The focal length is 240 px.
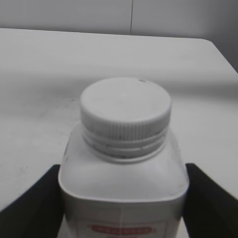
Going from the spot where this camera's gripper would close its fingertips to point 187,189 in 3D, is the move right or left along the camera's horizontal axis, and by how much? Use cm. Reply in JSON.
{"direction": "right", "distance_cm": 2.7}

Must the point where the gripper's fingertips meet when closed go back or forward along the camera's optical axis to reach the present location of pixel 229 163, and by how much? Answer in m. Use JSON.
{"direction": "forward", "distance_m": 0.126}

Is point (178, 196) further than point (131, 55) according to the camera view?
No

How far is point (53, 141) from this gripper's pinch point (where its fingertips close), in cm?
15.9

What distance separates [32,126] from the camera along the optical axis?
11.03 inches

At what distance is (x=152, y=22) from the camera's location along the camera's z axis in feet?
1.85

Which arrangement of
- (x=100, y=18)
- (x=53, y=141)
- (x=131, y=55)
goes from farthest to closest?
1. (x=100, y=18)
2. (x=131, y=55)
3. (x=53, y=141)

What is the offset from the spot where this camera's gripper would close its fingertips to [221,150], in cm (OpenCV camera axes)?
(10.7, 0.2, 14.2)

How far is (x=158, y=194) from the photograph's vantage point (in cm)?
9.5

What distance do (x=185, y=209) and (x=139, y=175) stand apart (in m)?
0.03

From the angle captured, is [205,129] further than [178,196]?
Yes

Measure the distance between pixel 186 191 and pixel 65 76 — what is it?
0.32m

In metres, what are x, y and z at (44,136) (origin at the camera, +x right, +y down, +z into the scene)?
(-0.082, 0.019, 0.268)

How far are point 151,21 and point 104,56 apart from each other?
0.18 m

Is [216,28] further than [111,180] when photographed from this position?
Yes

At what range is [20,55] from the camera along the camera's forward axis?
45.0 centimetres

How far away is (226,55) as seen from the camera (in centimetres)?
60.3

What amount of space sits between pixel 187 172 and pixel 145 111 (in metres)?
0.04

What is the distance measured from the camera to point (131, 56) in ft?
1.53

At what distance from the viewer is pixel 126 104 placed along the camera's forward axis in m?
0.09

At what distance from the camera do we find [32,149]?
0.25 meters

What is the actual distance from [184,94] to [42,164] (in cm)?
22.3

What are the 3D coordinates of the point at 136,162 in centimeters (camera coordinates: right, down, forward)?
(0.7, 1.7, 9.5)

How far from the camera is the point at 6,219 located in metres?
0.08

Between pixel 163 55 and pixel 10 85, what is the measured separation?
0.29 meters

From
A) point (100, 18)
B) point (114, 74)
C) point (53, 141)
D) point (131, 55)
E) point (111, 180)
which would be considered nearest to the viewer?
point (111, 180)

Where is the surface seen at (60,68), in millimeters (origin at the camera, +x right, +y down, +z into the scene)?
(-99, -86, 412)
